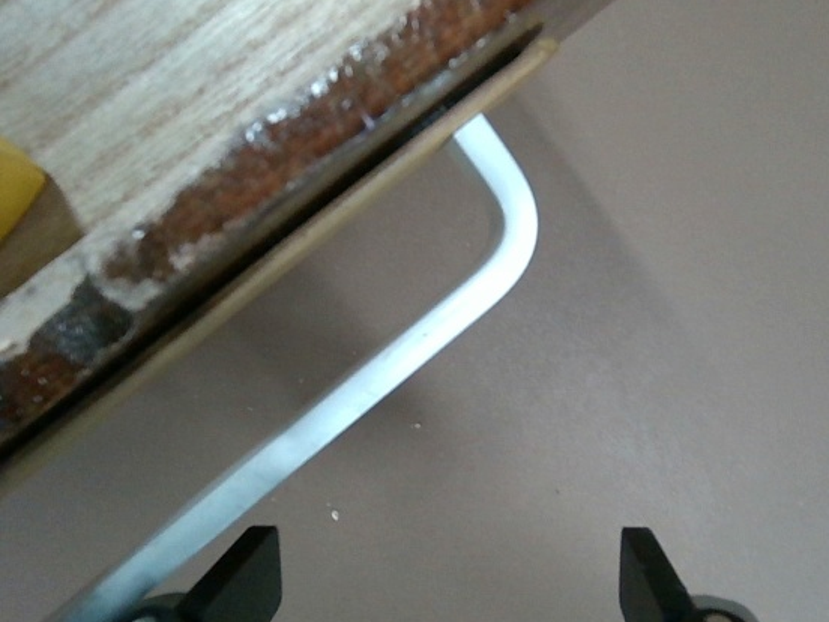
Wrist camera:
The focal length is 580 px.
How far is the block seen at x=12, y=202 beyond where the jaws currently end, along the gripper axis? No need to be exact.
About 3 cm
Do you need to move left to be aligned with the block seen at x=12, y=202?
Yes
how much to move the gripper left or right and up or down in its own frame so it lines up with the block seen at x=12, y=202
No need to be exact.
14 cm to the left / 10 cm up
